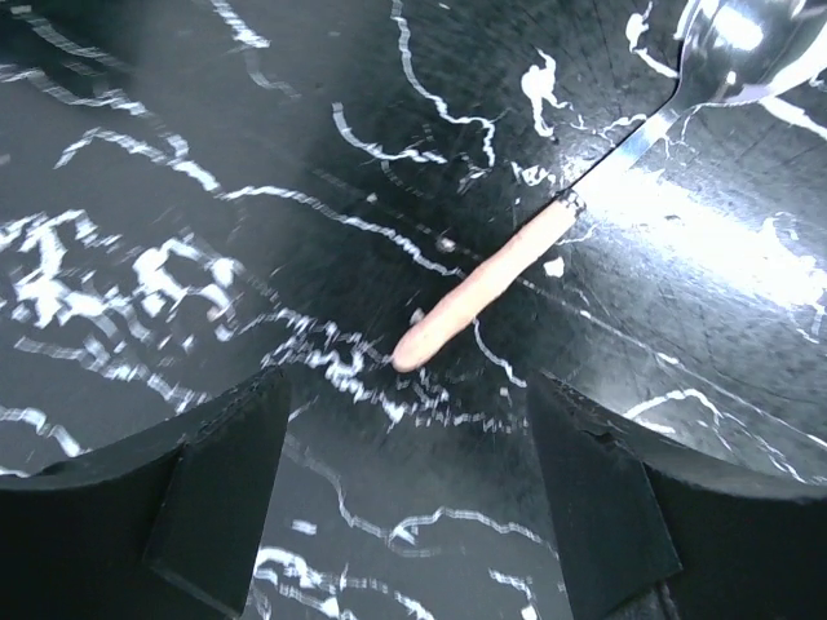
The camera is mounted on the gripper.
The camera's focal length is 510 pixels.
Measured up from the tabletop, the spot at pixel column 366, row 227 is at 0.0 centimetres.
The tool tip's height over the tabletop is 3.0 centimetres.
